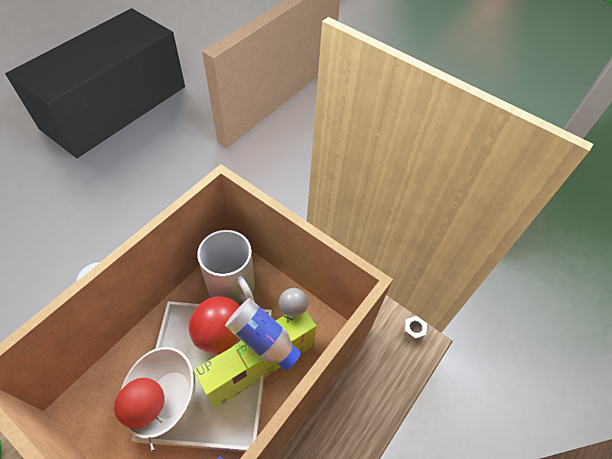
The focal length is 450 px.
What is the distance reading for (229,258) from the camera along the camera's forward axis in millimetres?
735

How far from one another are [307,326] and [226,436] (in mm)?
185

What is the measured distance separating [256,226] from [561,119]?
6.884ft

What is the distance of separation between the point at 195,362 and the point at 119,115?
1647mm

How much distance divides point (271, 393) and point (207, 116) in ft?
5.627

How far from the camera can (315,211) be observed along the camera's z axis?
4.548ft

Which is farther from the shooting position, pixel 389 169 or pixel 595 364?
pixel 595 364

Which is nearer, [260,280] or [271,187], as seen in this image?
[260,280]

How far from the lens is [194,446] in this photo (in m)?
0.591

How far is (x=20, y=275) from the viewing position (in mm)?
1619

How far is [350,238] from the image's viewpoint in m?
1.358

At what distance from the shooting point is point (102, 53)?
1865mm

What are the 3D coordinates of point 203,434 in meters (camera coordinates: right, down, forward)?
(-0.139, 0.278, 0.606)

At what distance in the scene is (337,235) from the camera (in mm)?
1395

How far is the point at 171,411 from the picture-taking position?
595 mm

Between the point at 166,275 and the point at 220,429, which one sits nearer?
the point at 220,429

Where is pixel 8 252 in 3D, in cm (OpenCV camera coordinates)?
(-111.3, 8.4, 167.1)
